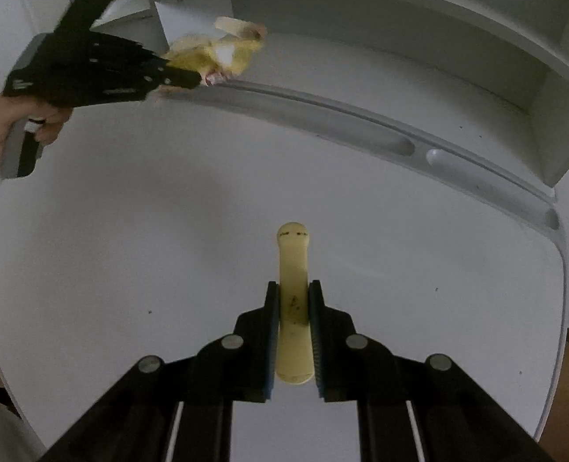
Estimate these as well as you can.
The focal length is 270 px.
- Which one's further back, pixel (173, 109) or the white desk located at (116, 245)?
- Pixel (173, 109)
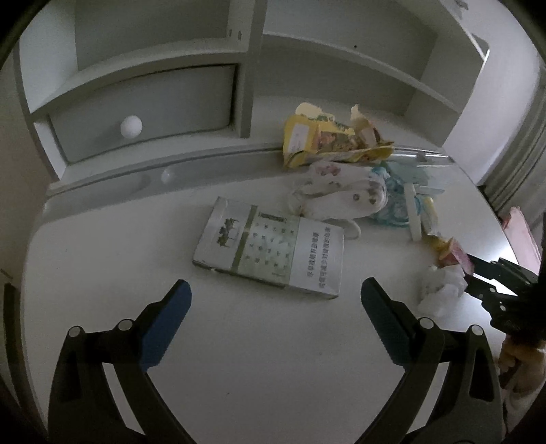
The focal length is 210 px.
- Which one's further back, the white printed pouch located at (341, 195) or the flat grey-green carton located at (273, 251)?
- The white printed pouch
